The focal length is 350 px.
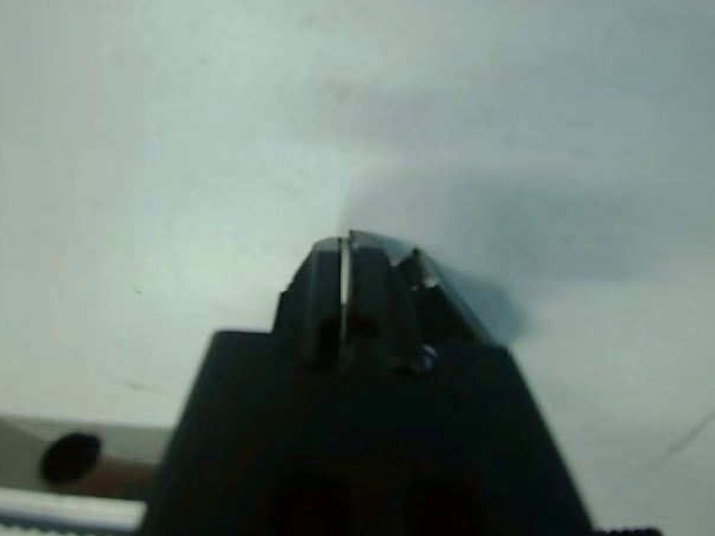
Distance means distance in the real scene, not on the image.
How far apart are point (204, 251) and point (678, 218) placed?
0.161m

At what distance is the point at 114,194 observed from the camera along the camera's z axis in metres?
0.119

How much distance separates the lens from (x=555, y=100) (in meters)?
0.105

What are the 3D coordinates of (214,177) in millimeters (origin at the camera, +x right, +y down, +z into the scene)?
(-49, -31, 116)

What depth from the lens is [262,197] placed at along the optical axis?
0.118 m

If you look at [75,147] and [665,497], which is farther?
[665,497]

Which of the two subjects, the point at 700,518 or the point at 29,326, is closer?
the point at 29,326

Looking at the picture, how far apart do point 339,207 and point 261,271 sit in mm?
38

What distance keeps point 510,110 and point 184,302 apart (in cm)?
13.2

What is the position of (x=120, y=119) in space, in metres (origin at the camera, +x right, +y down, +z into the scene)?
(-0.078, -0.049, 0.111)

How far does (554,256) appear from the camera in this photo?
12.2 cm

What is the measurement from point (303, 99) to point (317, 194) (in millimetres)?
29

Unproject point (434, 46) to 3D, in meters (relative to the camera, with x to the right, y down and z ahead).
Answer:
(0.022, -0.064, 0.101)

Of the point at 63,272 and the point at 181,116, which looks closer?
the point at 181,116

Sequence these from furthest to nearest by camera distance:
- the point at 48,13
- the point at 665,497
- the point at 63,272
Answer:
the point at 665,497 → the point at 63,272 → the point at 48,13

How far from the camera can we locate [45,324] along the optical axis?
0.140 metres

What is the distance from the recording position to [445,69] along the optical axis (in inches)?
4.07

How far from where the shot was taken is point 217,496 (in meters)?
0.037

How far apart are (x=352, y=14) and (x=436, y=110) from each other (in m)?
0.036

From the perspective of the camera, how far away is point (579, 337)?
0.134 meters

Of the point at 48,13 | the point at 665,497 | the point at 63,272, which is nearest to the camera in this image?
the point at 48,13

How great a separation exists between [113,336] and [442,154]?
0.485ft

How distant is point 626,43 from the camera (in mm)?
100
